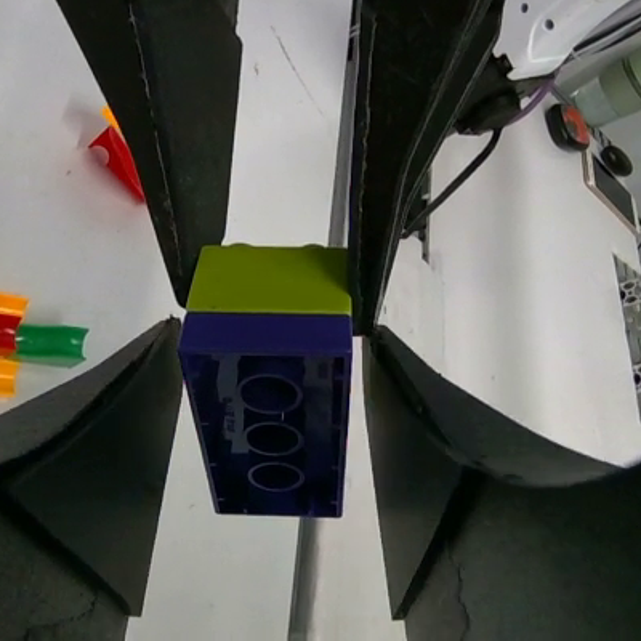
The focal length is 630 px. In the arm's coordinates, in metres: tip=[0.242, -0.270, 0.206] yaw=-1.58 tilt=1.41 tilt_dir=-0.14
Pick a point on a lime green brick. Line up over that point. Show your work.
Lime green brick: at (239, 279)
Going straight down, the gripper lands at: (271, 334)
Error right in the picture ≈ -0.022 m
Error up in the picture ≈ 0.001 m
Picture right, in the arm's axes = (cos(yaw), sin(yaw)) = (cos(-1.58), sin(-1.58)) = (-0.009, -1.000)
Picture up, in the arm's axes = (-sin(yaw), cos(yaw)) = (1.000, -0.009)
Move = error right · picture right + error up · picture up = -0.022 · (-0.009, -1.000) + 0.001 · (1.000, -0.009) = (0.001, 0.022) m
New position = tip + move = (0.242, -0.270) + (0.001, 0.022) = (0.243, -0.248) m
Distance to move = √(0.001² + 0.022²) = 0.022 m
Lined up to begin with (within 0.02 m)? 0.022 ≥ 0.02, so no
